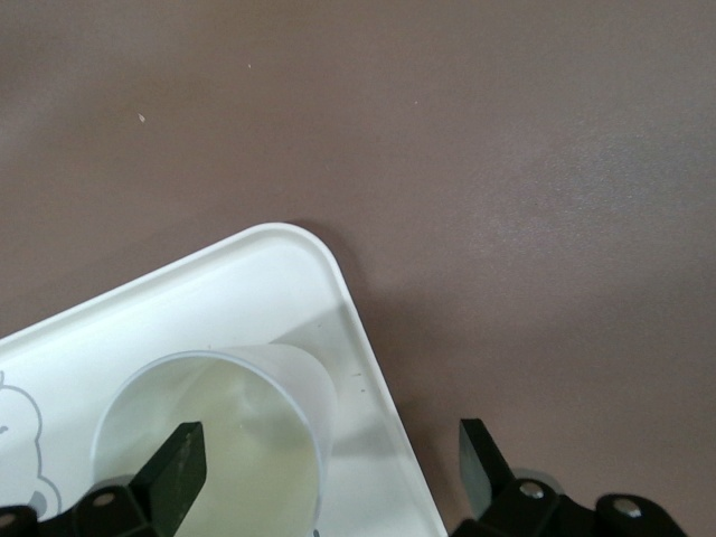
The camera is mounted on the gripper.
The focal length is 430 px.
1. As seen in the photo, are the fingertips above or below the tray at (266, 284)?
Below.
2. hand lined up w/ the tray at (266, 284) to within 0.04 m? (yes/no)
No.
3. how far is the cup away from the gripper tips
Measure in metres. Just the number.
0.062
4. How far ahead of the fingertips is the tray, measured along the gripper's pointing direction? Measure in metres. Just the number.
0.058
